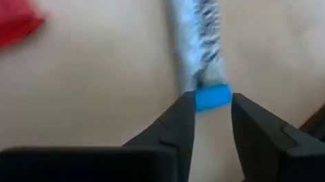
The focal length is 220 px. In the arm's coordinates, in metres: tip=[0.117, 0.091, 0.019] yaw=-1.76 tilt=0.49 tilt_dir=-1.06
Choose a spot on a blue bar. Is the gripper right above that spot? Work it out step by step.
Blue bar: at (196, 34)
Spot straight below the gripper: (197, 92)
Error right in the picture ≈ 0.000 m
Error up in the picture ≈ 0.034 m
Picture right, in the arm's axes = (cos(yaw), sin(yaw)) = (cos(-1.76), sin(-1.76)) = (-0.188, -0.982)
Picture up, in the arm's axes = (-sin(yaw), cos(yaw)) = (0.982, -0.188)
Move = error right × picture right + error up × picture up = 0.000 × (-0.188, -0.982) + 0.034 × (0.982, -0.188) = (0.033, -0.006) m
Goal = tip + move = (0.117, 0.091) + (0.033, -0.006) = (0.150, 0.085) m
Distance to move = √(0.033² + (-0.006)²) = 0.034 m
Lined up (within 0.02 m)? 0.034 ≥ 0.02, so no
